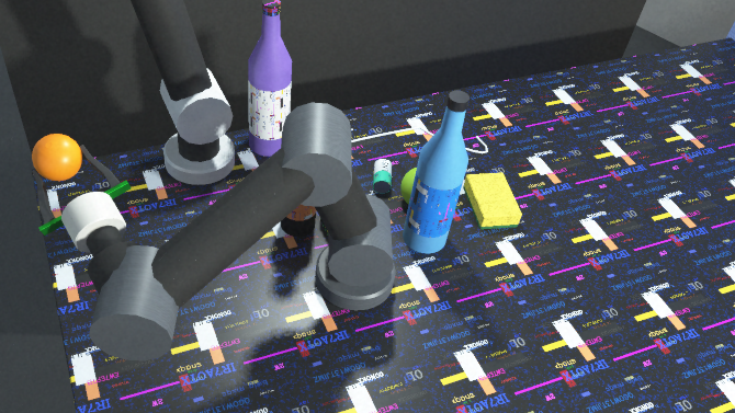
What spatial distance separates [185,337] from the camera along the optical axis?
1.084 metres

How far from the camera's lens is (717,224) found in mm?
1394

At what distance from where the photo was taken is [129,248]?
89.6 centimetres

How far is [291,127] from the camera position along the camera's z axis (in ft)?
3.253

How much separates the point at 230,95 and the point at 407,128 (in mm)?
503

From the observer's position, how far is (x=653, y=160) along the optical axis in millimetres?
1507

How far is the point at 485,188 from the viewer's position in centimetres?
134.2

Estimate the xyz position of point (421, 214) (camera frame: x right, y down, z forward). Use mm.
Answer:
(88, 13, 1201)

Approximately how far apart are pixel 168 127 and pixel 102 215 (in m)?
0.862

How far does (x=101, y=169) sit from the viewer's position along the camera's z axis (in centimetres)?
98.3

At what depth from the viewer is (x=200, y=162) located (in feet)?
4.284

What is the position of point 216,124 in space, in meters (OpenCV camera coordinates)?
(-0.256, -0.140, 1.244)

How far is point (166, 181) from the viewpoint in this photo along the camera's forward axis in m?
1.312

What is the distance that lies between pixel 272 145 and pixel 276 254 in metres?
0.249

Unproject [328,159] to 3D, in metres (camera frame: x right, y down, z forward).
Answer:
(-0.050, -0.060, 0.943)

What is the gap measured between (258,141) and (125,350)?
1.913 ft
